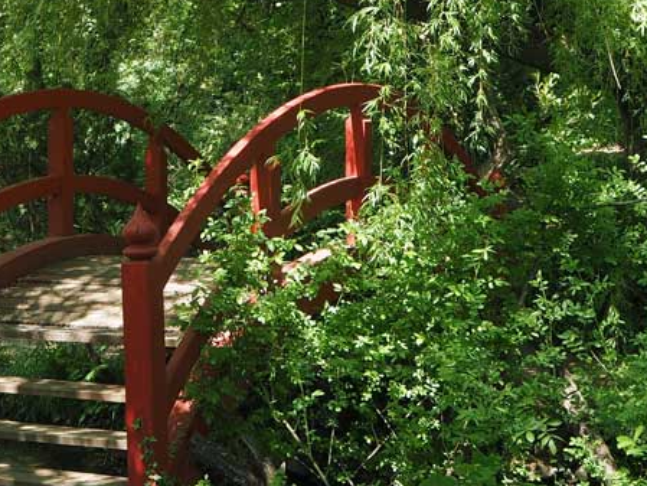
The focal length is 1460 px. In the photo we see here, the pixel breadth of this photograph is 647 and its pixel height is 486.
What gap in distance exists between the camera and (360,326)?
17.2ft

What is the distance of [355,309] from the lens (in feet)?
17.2

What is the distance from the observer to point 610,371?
5012mm

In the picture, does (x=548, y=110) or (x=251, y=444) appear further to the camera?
(x=548, y=110)

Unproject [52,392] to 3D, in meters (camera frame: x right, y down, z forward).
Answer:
(-1.00, 0.56, 5.35)

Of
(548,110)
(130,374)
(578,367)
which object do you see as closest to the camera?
(130,374)

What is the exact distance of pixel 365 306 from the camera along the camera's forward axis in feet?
17.3

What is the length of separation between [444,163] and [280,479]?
5.82ft

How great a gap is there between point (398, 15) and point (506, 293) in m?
1.32

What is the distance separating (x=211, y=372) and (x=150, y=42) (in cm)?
313

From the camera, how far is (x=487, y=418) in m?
4.62

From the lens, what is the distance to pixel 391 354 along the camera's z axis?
512 cm

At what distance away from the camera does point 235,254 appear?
5.39 meters

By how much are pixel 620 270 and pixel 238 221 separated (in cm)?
200

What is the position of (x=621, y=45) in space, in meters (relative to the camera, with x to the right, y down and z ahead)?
(1.37, -0.92, 6.91)

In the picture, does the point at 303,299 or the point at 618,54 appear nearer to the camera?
the point at 303,299

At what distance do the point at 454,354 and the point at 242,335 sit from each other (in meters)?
0.87

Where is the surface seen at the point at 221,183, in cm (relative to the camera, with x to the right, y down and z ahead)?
(-38, -22, 543)

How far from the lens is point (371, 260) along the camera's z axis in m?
5.75

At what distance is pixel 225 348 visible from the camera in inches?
210

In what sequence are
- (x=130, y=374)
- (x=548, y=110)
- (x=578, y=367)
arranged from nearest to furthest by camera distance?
1. (x=130, y=374)
2. (x=578, y=367)
3. (x=548, y=110)

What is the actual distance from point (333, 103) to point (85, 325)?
1.52 metres

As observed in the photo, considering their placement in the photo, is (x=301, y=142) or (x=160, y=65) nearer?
(x=301, y=142)
